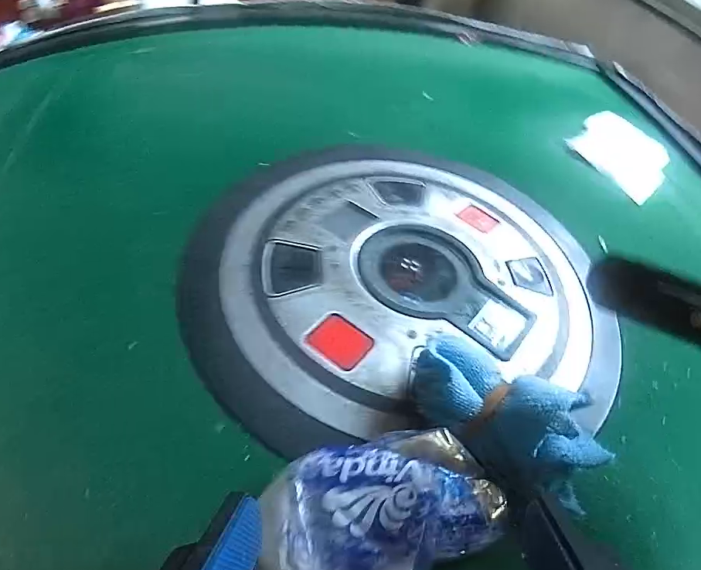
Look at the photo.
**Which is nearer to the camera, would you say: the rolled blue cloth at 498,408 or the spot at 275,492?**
The spot at 275,492.

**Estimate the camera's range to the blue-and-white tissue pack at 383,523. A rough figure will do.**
~5 inches.

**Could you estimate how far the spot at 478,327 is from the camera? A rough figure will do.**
~8 inches.

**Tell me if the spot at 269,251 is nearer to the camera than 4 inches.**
No.

